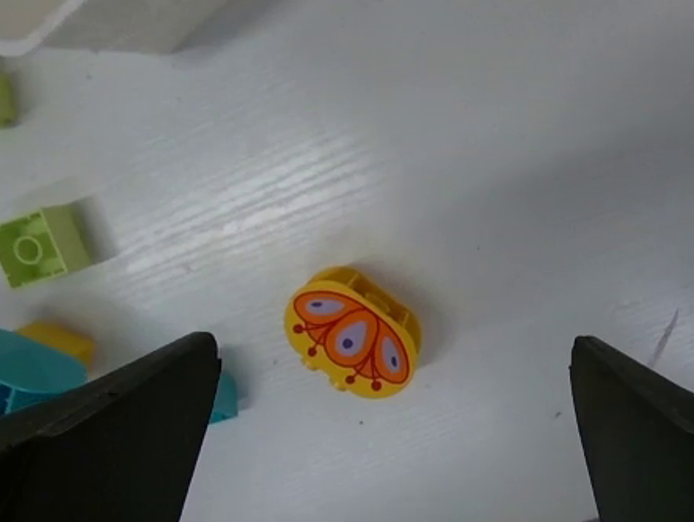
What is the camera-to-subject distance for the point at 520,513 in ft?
0.99

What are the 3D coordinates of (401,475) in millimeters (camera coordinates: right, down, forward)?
(28, 109, 310)

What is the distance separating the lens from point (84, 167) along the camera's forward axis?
12.23 inches

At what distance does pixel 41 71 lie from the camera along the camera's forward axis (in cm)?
30.6

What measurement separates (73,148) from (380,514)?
237 mm

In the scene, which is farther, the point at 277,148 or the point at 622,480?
the point at 277,148

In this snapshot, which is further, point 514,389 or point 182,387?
point 514,389

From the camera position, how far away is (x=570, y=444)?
0.956 feet

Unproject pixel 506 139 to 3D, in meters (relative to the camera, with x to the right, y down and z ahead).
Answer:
(0.072, -0.055, 0.272)

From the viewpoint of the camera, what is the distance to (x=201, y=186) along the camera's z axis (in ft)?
0.99

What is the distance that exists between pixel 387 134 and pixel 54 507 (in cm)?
22.1

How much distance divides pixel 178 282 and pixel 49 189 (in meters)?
0.08

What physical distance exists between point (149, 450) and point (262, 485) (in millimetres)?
223

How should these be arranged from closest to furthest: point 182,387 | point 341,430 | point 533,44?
point 182,387 < point 533,44 < point 341,430

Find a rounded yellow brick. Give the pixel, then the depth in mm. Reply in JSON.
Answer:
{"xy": [352, 330], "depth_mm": 268}

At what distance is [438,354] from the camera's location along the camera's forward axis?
0.29 meters

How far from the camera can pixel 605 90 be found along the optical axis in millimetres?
260

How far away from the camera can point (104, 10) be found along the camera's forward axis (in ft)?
0.71
